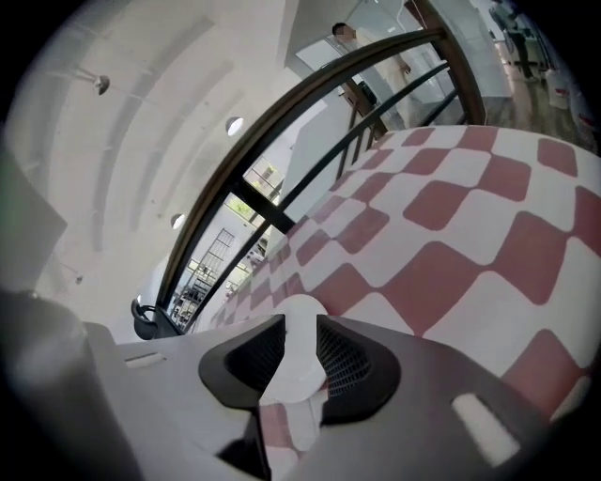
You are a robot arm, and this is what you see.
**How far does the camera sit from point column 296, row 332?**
0.188 m

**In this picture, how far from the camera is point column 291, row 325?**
0.202 m

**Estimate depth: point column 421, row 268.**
0.119 m

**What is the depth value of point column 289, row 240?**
0.390 m

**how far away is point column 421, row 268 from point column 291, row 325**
0.191 m

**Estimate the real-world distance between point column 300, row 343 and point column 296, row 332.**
0.019 m

